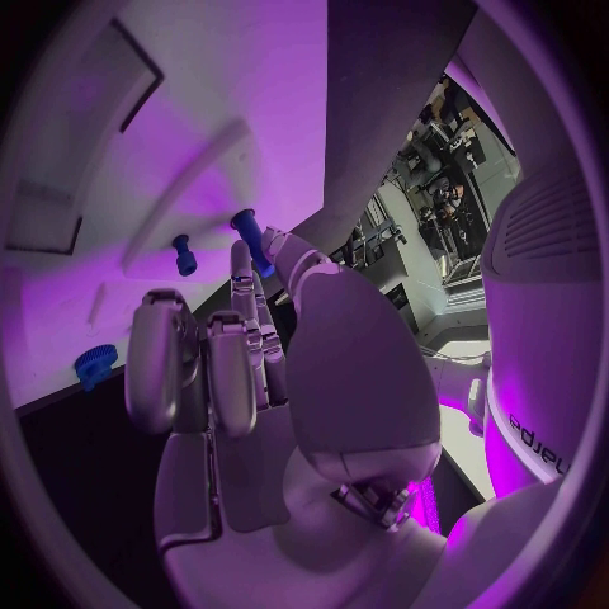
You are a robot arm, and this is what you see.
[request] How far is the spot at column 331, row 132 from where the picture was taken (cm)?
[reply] 10.5 centimeters
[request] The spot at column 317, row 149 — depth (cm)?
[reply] 11.2 centimeters
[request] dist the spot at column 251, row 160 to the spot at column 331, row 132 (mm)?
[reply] 68 millimeters
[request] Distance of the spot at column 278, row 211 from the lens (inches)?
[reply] 6.3 inches
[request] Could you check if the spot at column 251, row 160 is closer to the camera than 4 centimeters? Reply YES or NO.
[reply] NO
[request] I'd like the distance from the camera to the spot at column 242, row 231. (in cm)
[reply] 12.2 centimeters
